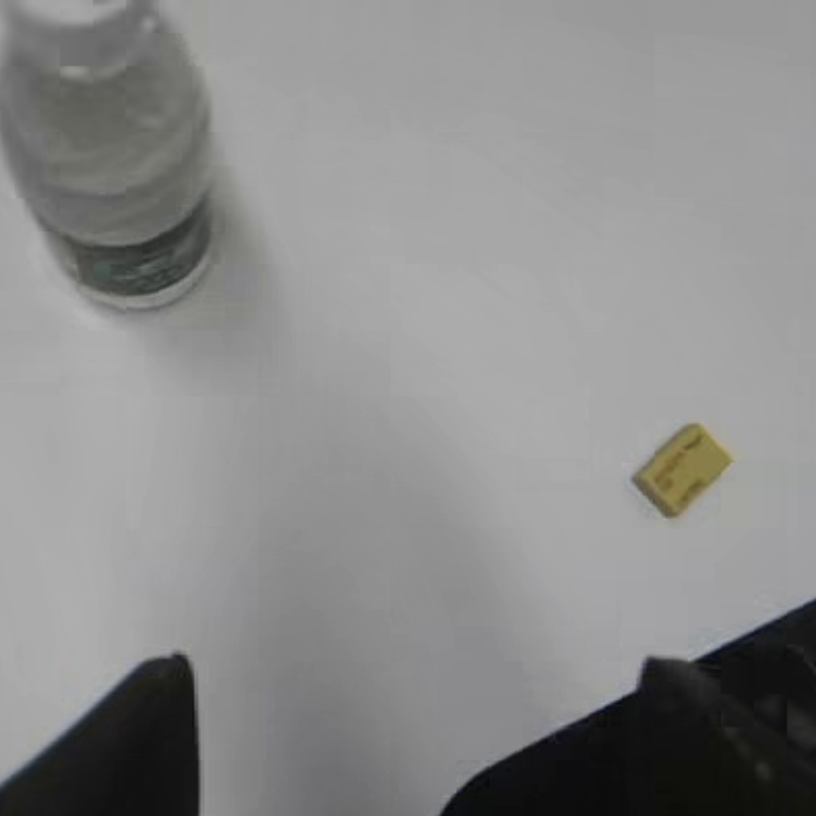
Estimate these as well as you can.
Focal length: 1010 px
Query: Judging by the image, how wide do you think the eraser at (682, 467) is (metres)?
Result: 0.023 m
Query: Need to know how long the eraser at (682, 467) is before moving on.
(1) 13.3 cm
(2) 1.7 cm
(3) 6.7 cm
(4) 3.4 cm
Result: 4
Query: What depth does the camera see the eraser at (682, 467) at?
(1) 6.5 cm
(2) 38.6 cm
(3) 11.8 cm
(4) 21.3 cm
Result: 2
